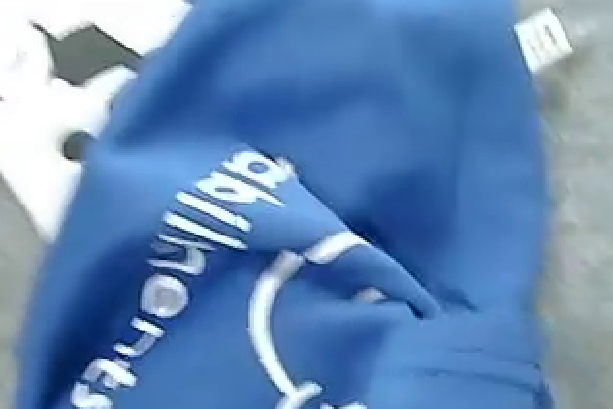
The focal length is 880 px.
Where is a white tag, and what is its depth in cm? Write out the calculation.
Position in the image: (542, 35)
Edges: (529, 15), (554, 64)
Apparent size = √((554 − 529)² + (64 − 15)²) = 55 px
True size ≈ 1.9 cm
Depth = focal length × true size / apparent size = 880 × 1.9 / 55 = 30.4 cm
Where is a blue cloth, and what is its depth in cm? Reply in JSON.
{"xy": [288, 280], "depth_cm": 25.8}
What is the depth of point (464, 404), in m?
0.251
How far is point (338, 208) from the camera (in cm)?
26.3
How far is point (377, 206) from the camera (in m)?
0.265
